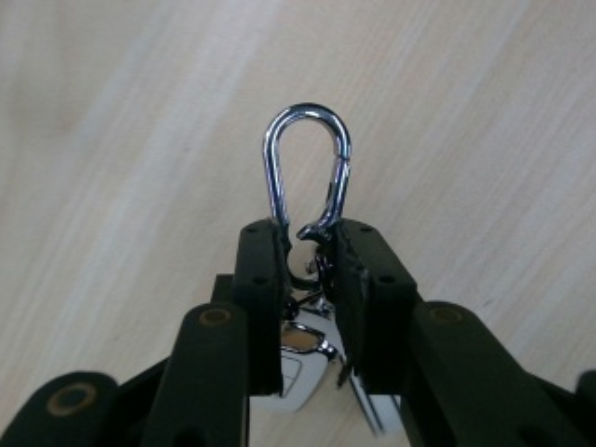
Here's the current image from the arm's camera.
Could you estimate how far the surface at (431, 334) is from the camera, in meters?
Roughly 0.068 m.

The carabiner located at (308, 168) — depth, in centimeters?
Estimated at 16.3 cm.

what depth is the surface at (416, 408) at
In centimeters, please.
Close to 6.7 cm.

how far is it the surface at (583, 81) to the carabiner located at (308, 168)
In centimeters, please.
Approximately 11.0 cm.

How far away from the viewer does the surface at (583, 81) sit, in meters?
Around 0.160 m.

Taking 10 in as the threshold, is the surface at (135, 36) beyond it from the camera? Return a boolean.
False

